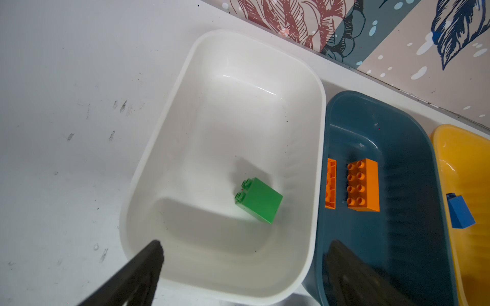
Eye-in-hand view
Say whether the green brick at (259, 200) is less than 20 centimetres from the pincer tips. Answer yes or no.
Yes.

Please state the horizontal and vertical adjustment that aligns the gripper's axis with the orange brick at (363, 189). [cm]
You'd move 15.9 centimetres to the right and 5.8 centimetres down.

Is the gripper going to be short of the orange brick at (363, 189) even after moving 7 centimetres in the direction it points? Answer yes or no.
Yes.

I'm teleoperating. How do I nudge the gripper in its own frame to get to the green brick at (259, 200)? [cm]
Using the gripper's own axes, the move from the fingertips to the green brick at (259, 200) is 1.8 centimetres to the right, 4.1 centimetres down and 8.1 centimetres forward.

